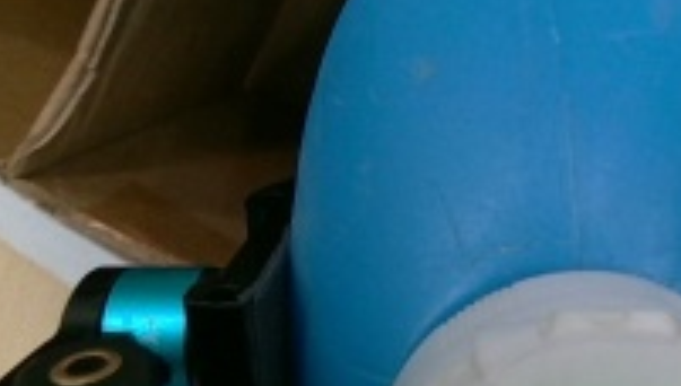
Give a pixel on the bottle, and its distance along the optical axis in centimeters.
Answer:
(540, 130), 7.8 centimeters

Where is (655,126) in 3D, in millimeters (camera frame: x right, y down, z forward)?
(35, -7, 79)

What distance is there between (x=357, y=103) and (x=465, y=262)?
2.4 cm

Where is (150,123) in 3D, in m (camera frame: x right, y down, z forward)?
(-0.050, -0.019, 0.212)

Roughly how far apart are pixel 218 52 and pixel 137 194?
76mm

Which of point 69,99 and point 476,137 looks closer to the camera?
point 476,137

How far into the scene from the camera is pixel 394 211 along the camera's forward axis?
8.2 centimetres

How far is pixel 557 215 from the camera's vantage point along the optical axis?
2.97 inches

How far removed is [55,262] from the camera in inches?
14.01

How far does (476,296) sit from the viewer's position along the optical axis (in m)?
0.075

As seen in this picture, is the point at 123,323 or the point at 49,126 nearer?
the point at 123,323

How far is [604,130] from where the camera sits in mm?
78

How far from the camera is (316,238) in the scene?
0.291ft

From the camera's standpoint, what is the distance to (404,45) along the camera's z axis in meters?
0.087

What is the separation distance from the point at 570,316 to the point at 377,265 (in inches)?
1.02

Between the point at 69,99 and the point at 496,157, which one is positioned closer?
the point at 496,157

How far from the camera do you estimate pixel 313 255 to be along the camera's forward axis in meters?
0.089
